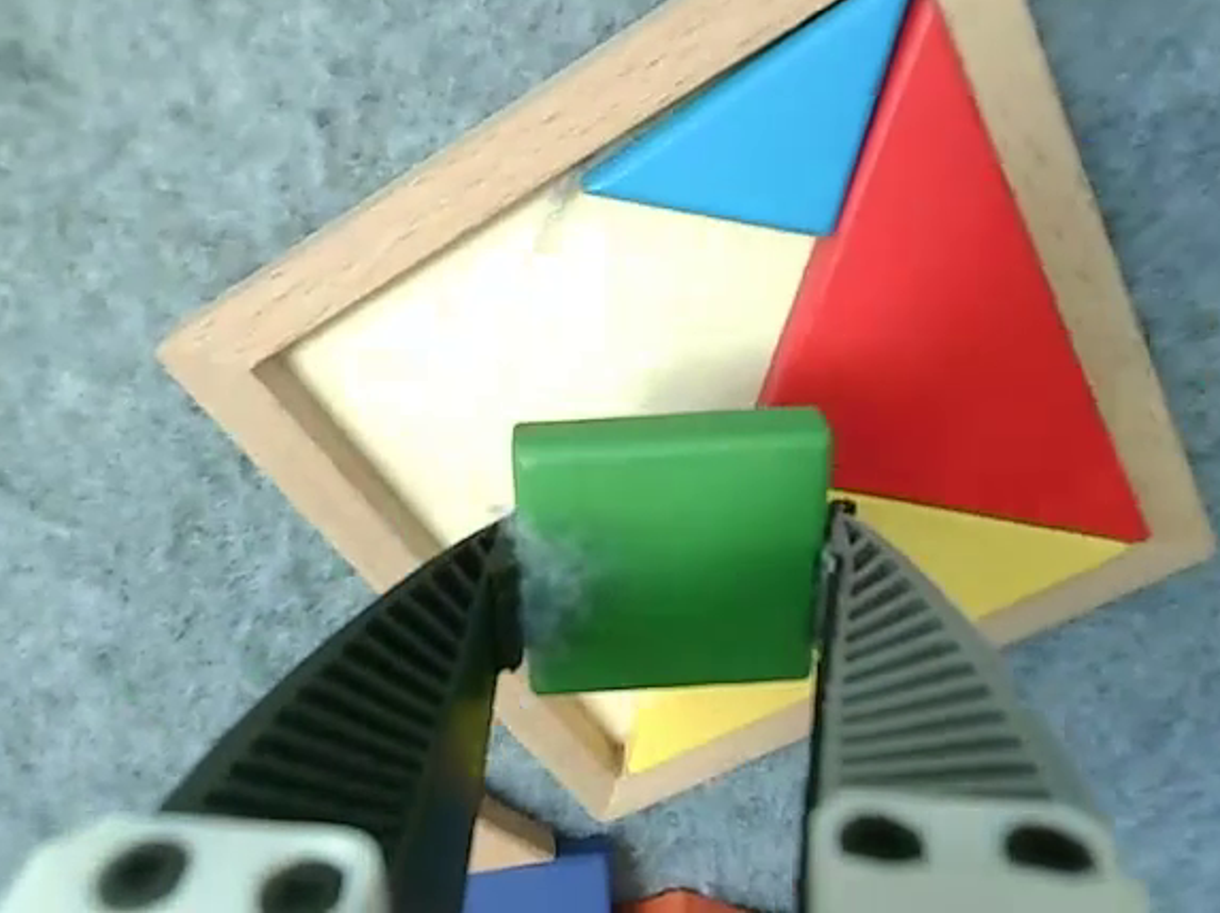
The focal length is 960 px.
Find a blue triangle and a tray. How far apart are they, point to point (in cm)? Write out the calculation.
Blue triangle: at (776, 115), depth ≈ 12.1 cm
Tray: at (539, 160), depth ≈ 12.4 cm
Offset across the image ≈ 3.0 cm
Depth offset = 12.4 - 12.1 = 0.3 cm
Distance = √(offset across the image² + depth offset²) = √(3.0² + 0.3²) = 3.0 cm
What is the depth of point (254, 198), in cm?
13.4
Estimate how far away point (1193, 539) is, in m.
0.15
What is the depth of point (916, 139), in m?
0.12
